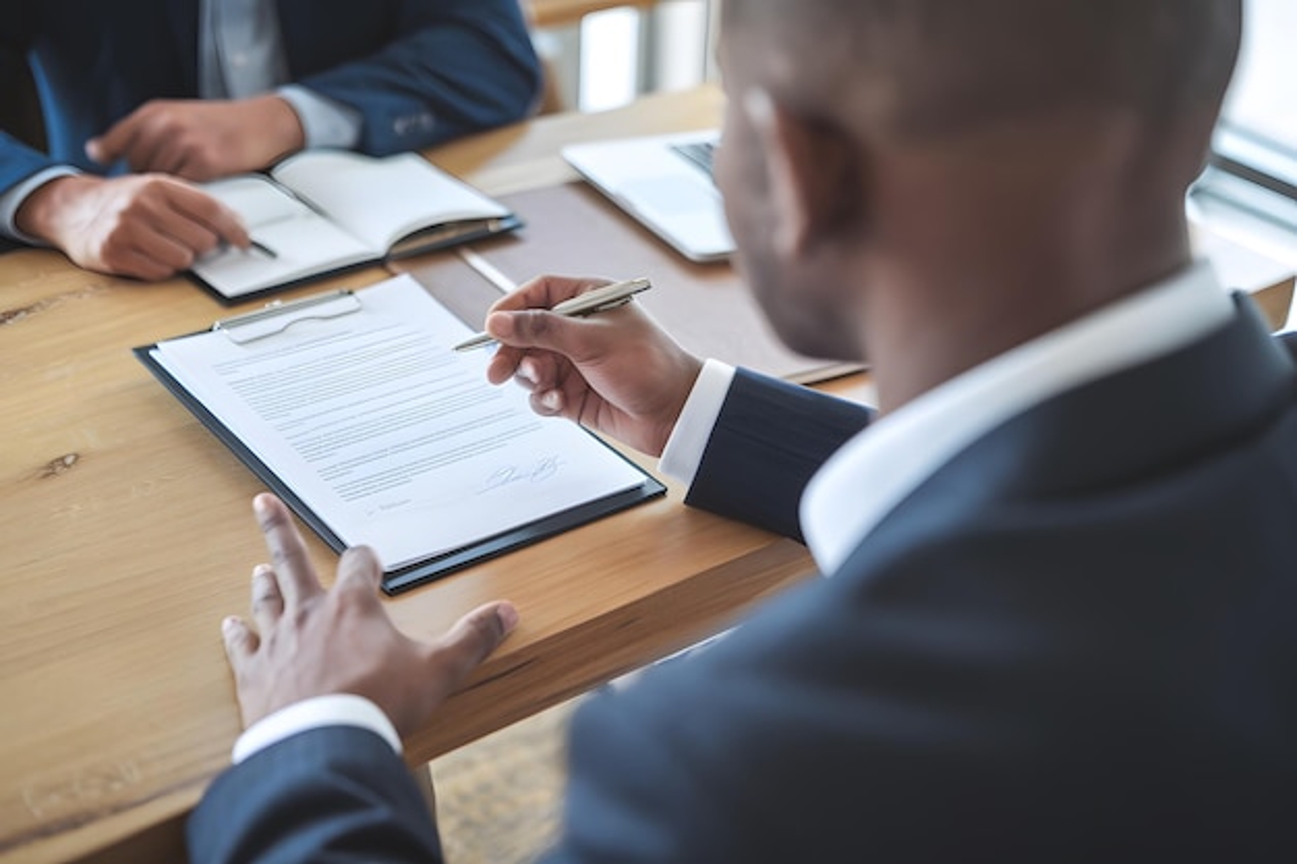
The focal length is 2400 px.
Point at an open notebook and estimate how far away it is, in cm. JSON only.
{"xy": [342, 216], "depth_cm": 197.6}
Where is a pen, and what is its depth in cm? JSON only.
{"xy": [579, 305], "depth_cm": 164.6}
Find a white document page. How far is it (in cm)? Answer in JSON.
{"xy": [394, 425], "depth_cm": 163.9}
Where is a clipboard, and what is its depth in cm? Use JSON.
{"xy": [311, 519], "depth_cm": 154.5}
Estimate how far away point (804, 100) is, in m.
1.232
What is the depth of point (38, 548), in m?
1.530
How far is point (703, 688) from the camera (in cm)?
114.9
